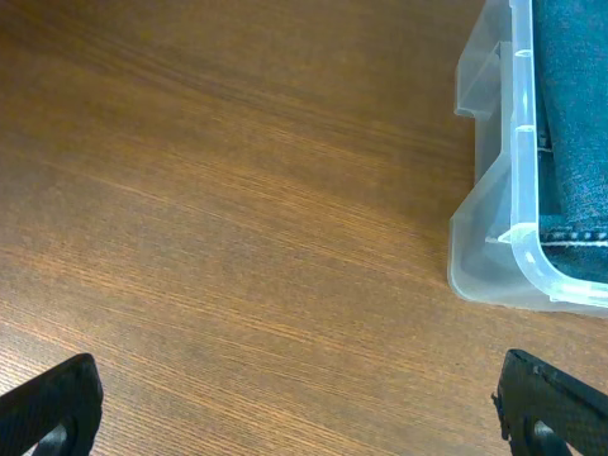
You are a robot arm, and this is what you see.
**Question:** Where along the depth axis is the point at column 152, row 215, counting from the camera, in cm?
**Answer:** 32.9 cm

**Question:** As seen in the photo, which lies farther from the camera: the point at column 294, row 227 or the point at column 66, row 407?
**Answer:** the point at column 294, row 227

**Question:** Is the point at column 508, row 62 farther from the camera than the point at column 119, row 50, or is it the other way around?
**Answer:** the point at column 119, row 50

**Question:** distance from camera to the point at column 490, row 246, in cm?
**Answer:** 27.5 cm

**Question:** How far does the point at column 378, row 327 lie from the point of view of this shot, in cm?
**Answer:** 31.3 cm

